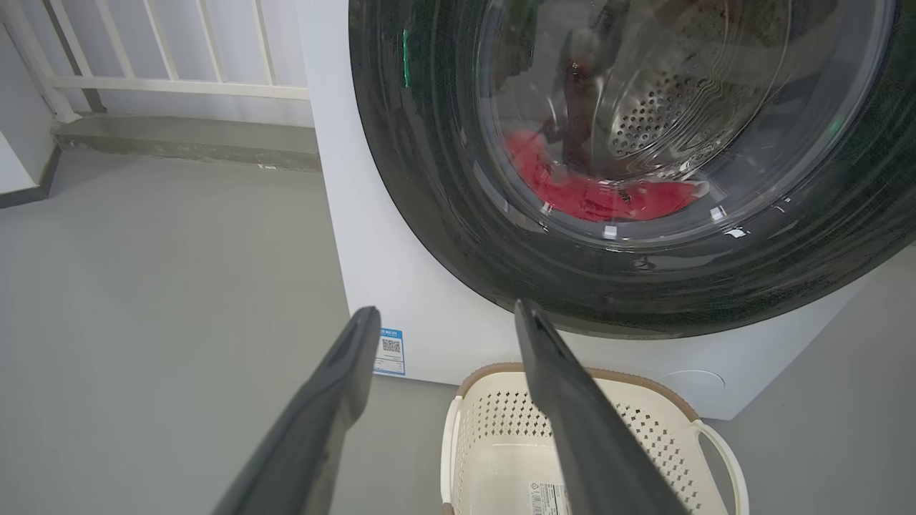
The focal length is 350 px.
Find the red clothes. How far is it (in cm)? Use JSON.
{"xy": [587, 197], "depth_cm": 36.3}
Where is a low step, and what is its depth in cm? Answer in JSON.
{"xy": [179, 135], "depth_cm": 112.4}
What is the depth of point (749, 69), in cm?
28.4
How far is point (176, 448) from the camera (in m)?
0.438
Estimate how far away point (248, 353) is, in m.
0.562
